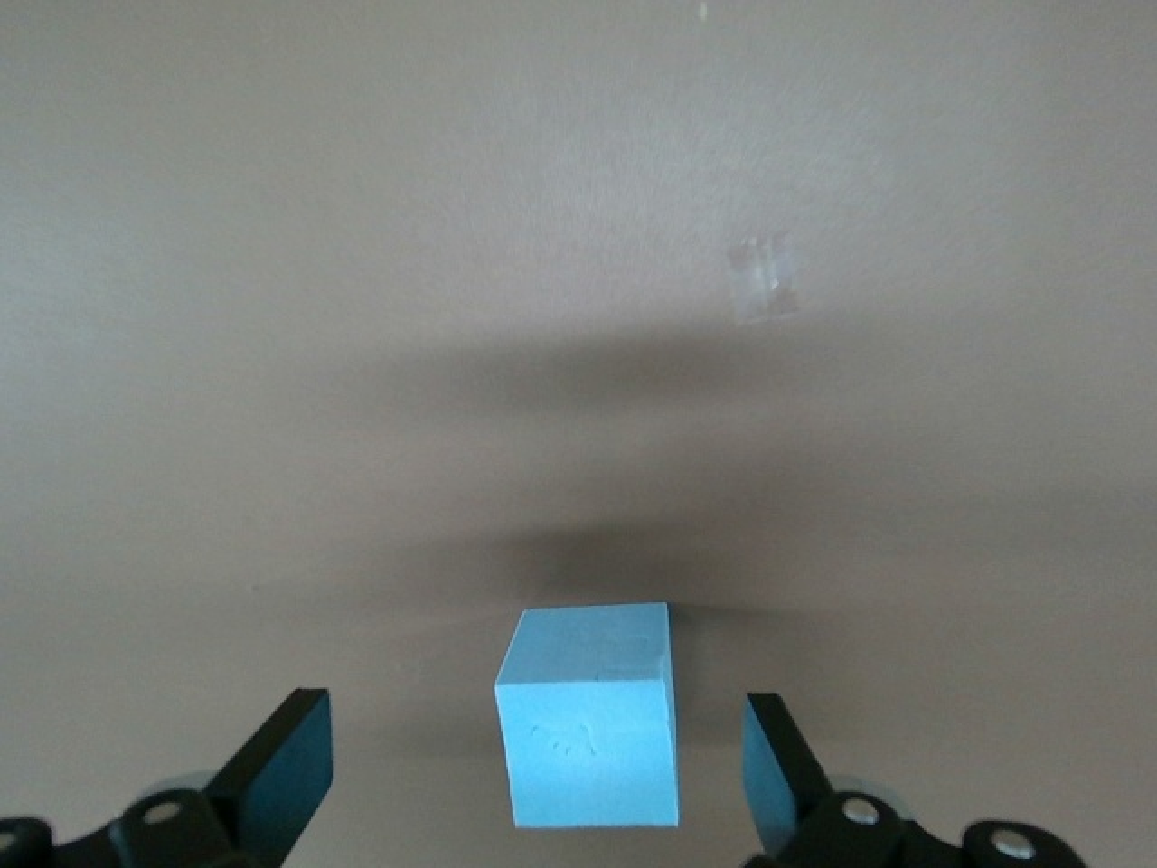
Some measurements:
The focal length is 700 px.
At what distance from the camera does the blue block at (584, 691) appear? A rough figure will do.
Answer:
Its depth is about 0.24 meters.
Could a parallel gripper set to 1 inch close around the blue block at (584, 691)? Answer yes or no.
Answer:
No.
